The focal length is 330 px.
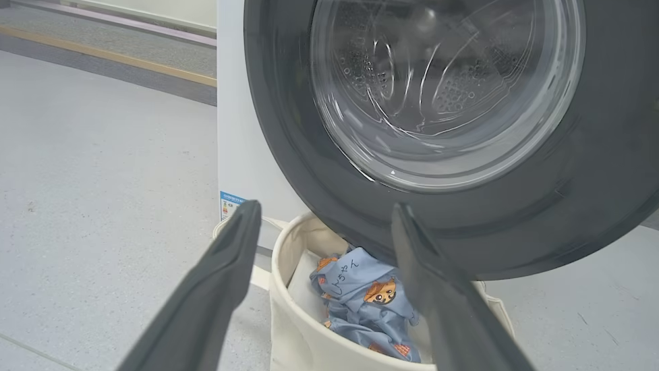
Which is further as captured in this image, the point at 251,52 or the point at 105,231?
the point at 105,231

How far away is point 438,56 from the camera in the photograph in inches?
17.70

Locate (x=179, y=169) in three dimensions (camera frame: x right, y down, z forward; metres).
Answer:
(-0.427, -0.045, 0.959)

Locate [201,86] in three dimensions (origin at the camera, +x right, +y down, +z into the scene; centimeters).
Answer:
(-49.5, -38.7, 129.3)

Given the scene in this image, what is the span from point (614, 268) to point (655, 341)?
8.61 inches

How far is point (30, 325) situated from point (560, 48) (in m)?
0.892

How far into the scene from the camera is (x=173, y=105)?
4.208 ft

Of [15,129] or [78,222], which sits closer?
[78,222]

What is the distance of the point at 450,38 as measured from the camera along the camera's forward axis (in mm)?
431

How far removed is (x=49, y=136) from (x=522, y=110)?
1.254 metres

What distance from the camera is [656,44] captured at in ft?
1.027

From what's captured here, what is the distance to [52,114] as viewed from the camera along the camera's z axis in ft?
3.641

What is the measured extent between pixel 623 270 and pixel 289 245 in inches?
37.47

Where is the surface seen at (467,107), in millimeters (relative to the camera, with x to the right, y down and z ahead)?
(201, -112, 470)

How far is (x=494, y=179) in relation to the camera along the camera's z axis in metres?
0.454

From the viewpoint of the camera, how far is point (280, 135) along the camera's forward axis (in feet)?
1.703

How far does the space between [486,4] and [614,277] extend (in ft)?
2.841

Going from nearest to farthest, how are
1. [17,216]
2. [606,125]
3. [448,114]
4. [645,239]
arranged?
[606,125]
[448,114]
[17,216]
[645,239]

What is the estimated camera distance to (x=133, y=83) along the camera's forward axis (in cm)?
139.1

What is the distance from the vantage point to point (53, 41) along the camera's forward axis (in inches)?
54.25

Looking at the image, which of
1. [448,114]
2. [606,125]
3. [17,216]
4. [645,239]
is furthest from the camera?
[645,239]

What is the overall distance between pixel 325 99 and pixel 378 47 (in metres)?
0.110
